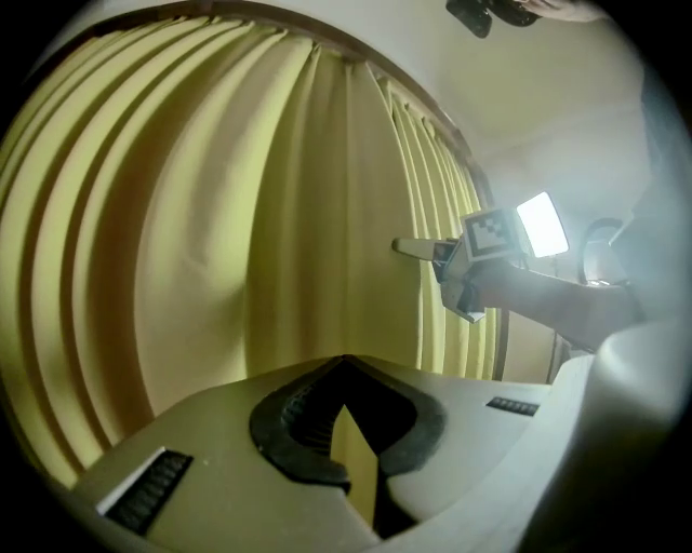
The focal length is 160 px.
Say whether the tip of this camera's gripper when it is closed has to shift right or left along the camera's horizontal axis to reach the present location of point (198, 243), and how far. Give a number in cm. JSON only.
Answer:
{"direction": "left", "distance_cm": 17.1}

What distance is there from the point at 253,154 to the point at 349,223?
208 millimetres

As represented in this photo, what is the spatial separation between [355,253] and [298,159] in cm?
24.6

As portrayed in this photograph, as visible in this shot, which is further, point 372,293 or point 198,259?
point 372,293

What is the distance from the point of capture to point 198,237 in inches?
5.87

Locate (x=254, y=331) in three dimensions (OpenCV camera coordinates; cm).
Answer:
(-14.3, 9.4, 24.0)

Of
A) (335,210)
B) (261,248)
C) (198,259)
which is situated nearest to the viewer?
(198,259)

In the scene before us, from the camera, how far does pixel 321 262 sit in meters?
0.31

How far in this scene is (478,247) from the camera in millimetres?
164

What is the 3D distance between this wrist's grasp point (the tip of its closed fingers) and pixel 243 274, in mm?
177

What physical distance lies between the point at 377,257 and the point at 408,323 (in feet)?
0.45

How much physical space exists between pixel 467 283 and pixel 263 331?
0.32 meters

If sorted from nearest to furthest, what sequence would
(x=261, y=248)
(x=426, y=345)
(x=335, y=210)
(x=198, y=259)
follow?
(x=198, y=259), (x=261, y=248), (x=335, y=210), (x=426, y=345)

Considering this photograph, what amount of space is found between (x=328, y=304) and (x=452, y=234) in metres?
0.64

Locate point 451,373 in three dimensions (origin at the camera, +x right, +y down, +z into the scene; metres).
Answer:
(0.471, 0.434, 0.568)

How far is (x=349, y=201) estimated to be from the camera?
327 millimetres

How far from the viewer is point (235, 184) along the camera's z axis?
0.18 metres

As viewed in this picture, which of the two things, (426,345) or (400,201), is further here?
(426,345)

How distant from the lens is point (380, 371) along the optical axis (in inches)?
3.25

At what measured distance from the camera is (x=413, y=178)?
1.668 feet

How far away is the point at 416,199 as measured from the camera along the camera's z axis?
0.50m

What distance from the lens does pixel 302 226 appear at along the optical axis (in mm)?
308

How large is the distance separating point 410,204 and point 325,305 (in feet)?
0.88

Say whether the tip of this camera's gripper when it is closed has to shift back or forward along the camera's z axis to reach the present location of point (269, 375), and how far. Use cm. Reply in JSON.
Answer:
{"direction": "back", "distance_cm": 3.2}

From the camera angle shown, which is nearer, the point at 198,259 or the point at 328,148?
the point at 198,259

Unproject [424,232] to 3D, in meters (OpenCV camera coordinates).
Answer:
(0.262, -0.131, 0.486)

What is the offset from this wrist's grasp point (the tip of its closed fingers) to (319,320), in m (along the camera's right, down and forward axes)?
(-0.052, 0.036, 0.193)
